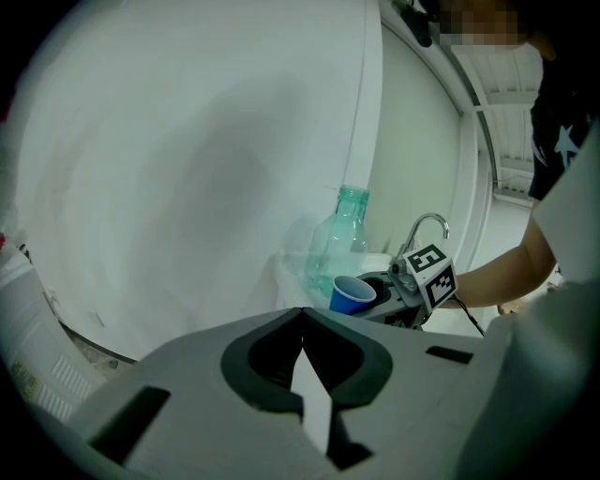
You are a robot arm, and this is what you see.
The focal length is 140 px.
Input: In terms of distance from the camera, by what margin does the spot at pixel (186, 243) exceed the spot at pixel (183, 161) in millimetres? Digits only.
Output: 57
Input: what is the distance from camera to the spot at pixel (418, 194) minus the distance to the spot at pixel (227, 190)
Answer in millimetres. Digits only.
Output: 435
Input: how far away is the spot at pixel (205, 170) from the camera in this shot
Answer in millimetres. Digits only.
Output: 273
